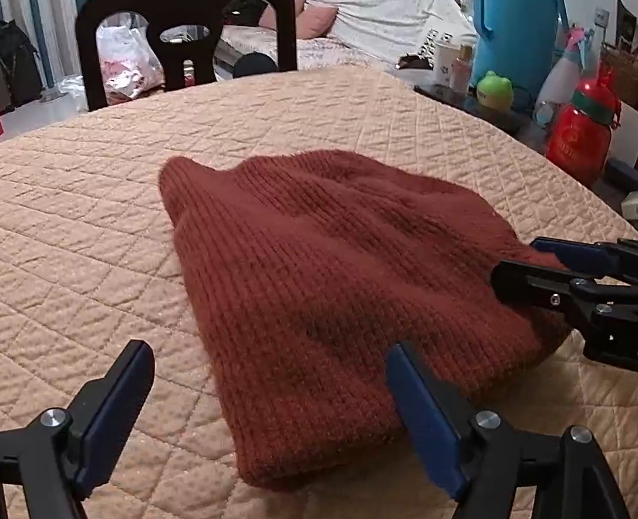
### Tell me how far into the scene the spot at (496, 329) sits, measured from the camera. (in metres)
Around 0.135 m.

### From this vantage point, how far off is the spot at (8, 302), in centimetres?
The depth is 16.4 cm.

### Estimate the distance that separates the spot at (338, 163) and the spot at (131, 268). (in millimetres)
Somewhere around 146 mm.

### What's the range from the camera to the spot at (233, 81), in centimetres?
The spot at (233, 81) sits about 45.8 cm away.

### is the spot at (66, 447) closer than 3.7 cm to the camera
No.

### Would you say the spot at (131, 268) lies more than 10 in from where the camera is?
No.

